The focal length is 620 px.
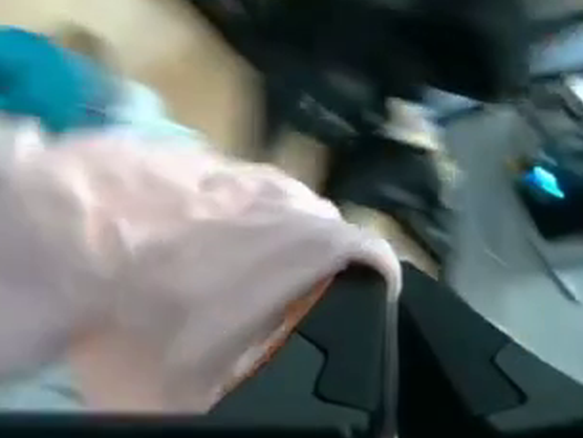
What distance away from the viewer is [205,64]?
1.770 feet

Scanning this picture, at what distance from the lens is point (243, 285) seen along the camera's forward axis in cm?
11.3

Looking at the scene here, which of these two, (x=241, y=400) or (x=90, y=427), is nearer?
(x=90, y=427)

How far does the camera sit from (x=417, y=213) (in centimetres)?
75.0

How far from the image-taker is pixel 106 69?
0.457 m

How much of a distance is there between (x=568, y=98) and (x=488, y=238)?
105.6 centimetres

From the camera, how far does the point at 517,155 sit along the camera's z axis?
328.6cm

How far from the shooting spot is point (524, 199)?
3241 millimetres

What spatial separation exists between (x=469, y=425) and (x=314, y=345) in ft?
0.063

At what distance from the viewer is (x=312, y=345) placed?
73 mm

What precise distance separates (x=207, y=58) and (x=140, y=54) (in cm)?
7.3

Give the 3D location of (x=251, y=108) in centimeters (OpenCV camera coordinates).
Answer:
(-3.7, -10.3, 57.3)

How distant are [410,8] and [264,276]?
191 millimetres

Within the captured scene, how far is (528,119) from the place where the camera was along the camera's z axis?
339.5 centimetres

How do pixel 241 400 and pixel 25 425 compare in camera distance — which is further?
pixel 241 400

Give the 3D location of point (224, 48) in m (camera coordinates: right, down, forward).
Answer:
(-0.061, -0.156, 0.561)

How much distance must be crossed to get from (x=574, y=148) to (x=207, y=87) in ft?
10.062

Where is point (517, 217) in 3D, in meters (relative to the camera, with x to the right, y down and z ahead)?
(1.160, -0.012, 3.149)

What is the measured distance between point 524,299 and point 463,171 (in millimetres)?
748

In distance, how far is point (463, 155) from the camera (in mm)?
2806
